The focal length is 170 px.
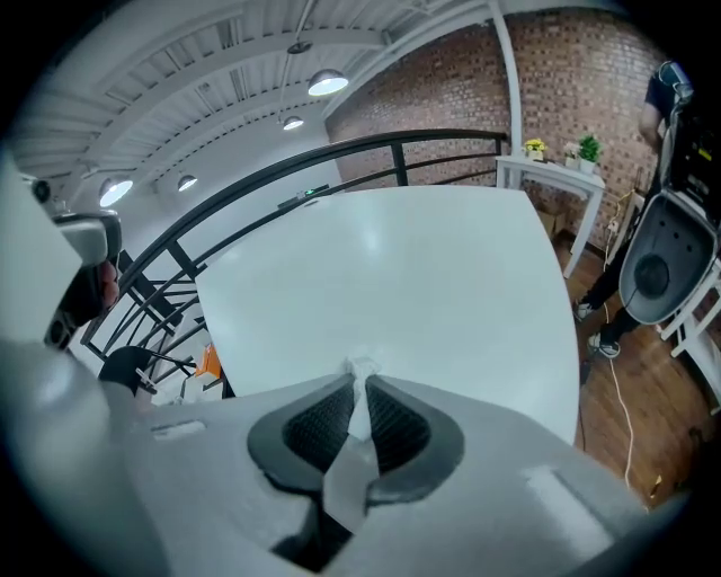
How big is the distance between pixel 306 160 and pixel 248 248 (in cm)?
60.4

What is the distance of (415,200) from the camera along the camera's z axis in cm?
34.8

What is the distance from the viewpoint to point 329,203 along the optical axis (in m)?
0.549

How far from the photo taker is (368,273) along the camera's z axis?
194mm

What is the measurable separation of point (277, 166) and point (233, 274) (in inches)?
26.66

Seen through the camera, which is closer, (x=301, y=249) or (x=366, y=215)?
(x=301, y=249)

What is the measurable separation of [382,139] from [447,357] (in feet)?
3.788

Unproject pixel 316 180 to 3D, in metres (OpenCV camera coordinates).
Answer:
(-1.478, -3.419, 4.762)

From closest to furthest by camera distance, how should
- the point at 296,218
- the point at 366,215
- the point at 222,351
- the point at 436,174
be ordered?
the point at 222,351 < the point at 366,215 < the point at 296,218 < the point at 436,174

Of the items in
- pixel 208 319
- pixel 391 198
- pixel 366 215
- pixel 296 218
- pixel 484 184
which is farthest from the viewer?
pixel 484 184

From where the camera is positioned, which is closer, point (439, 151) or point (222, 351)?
point (222, 351)

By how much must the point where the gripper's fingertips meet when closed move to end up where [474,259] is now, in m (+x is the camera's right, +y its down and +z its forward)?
(0.129, -0.085, 0.058)

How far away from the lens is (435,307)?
13.6cm

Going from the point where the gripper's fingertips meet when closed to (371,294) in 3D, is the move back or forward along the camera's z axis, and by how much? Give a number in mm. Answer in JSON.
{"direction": "forward", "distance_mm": 60}

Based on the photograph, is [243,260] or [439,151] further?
[439,151]

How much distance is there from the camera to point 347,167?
441.2 centimetres

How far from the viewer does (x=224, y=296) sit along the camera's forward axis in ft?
0.835

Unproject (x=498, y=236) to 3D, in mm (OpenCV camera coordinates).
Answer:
(178, -69, 183)

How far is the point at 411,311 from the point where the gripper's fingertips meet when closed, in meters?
0.067

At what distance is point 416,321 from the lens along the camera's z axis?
0.426 ft

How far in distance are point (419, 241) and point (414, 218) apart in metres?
0.086

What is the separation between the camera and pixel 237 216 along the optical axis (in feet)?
13.432

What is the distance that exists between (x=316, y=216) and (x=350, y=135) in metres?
4.639

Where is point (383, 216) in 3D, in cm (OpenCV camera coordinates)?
(4.1, -14.0, 31.6)

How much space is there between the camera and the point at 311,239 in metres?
0.328

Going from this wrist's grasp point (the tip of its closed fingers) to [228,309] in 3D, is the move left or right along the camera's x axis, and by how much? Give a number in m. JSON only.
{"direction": "left", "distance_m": 0.199}

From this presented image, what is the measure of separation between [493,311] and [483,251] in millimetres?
89
